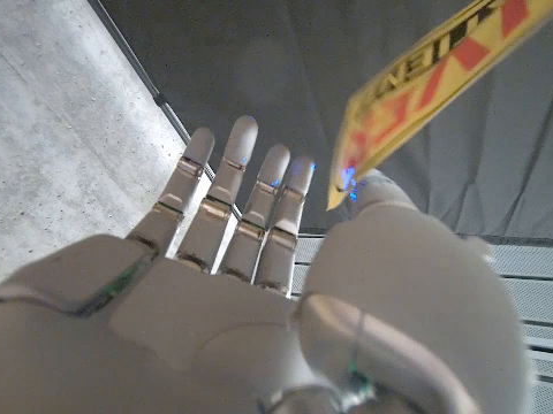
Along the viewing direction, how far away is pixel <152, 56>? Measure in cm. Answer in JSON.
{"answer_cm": 58.6}
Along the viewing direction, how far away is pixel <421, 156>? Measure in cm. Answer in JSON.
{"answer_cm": 59.7}
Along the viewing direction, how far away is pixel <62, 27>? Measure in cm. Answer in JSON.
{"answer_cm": 51.8}
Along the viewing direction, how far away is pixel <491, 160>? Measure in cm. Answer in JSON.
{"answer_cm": 56.4}
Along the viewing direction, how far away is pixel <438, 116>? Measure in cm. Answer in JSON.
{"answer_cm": 52.8}
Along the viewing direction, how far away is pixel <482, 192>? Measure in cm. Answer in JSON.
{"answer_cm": 62.2}
